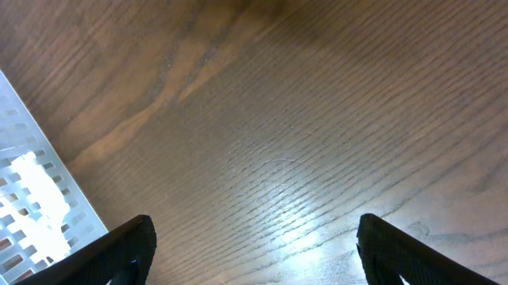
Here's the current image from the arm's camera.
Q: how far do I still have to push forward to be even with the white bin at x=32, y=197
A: 0.098 m ahead.
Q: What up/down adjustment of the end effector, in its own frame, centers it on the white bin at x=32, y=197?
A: The gripper should go 0.057 m down.
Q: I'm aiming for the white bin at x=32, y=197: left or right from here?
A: I'm going with left.
